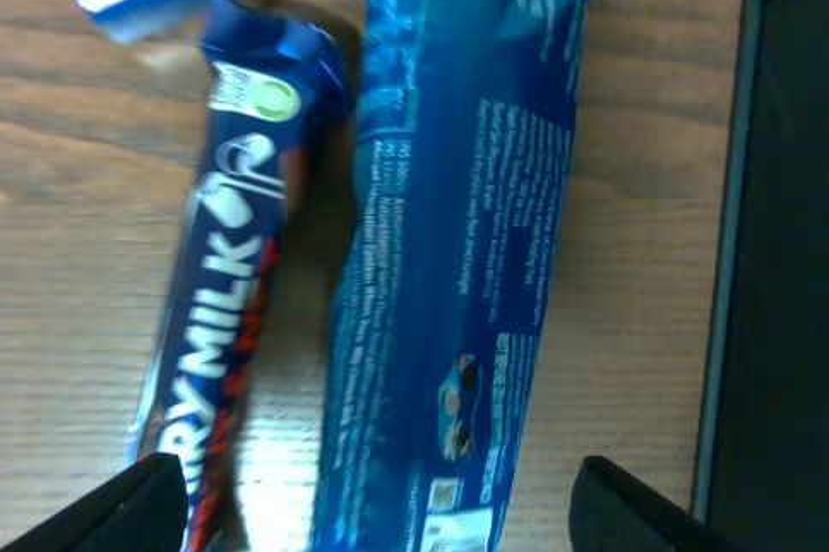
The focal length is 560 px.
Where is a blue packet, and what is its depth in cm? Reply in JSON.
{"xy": [475, 40], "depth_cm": 10.7}
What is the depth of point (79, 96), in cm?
14.4
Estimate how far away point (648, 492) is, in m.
0.078
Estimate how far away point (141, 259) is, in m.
0.147
